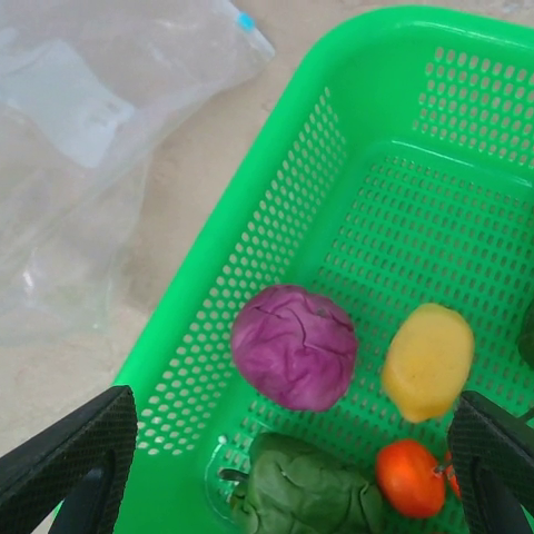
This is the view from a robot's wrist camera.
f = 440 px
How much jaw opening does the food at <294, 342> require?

74 mm.

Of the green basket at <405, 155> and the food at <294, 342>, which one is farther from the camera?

The green basket.

